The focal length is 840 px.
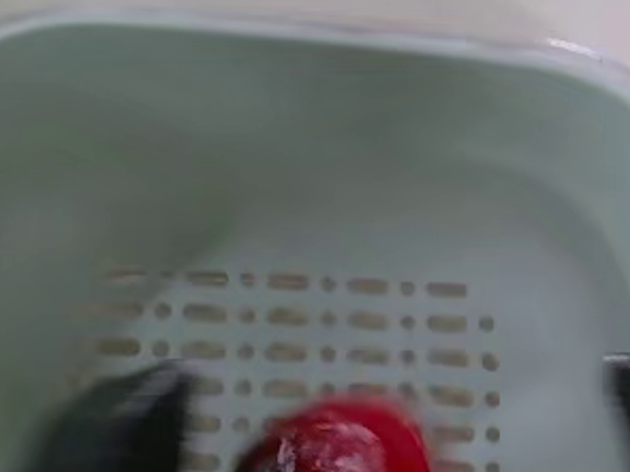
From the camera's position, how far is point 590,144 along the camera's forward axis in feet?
0.461

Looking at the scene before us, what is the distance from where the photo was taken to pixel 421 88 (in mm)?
138

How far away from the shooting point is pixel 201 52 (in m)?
0.129

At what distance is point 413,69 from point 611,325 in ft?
0.222

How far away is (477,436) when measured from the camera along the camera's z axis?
17.5 cm

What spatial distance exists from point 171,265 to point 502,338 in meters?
0.072

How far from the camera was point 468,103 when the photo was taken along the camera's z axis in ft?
0.459

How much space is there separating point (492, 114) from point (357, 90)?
0.076 feet

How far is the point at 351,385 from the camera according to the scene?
0.176m

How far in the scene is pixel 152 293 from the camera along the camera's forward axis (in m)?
0.177

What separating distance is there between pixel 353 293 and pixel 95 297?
0.178 feet

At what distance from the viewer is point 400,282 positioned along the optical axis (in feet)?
0.592

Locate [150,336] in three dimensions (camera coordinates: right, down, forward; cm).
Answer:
(-3.4, 2.1, 17.5)

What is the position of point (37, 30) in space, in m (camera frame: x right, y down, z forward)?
(-0.039, -0.028, 0.120)

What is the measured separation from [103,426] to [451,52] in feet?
0.263

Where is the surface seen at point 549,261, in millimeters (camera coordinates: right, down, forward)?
(47, 5, 167)

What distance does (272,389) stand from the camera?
17.3 cm
